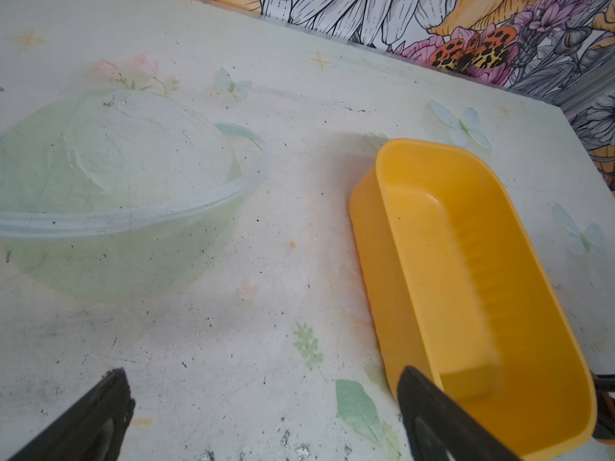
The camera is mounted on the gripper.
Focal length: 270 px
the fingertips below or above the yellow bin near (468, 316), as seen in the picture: Below.
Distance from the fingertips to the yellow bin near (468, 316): 30.0 cm.
